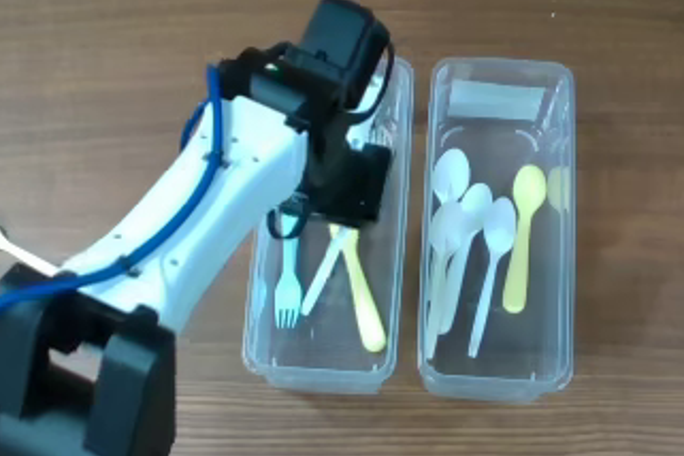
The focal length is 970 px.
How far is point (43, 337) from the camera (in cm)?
52.6
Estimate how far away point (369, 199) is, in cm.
77.3
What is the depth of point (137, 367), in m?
0.46
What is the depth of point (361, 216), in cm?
77.2
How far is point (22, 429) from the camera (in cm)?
50.3
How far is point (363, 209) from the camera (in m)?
0.77
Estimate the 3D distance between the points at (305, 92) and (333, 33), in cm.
9.0
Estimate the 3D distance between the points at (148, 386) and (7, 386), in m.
0.08
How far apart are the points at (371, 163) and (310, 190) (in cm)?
6.9
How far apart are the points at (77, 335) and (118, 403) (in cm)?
5.9
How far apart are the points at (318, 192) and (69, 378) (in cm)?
27.9
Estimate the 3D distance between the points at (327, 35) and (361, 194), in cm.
14.6
